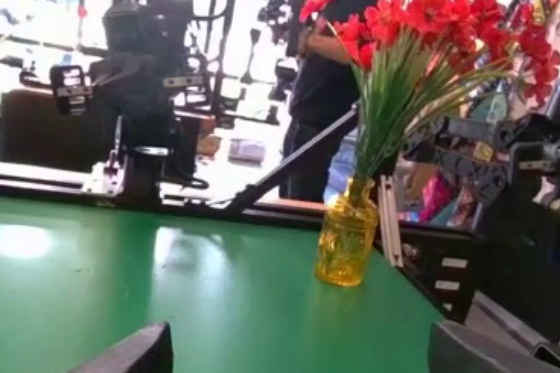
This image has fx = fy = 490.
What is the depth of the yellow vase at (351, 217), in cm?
59.4
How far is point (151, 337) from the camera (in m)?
0.093
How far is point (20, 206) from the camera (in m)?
0.658
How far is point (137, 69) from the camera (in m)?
0.550
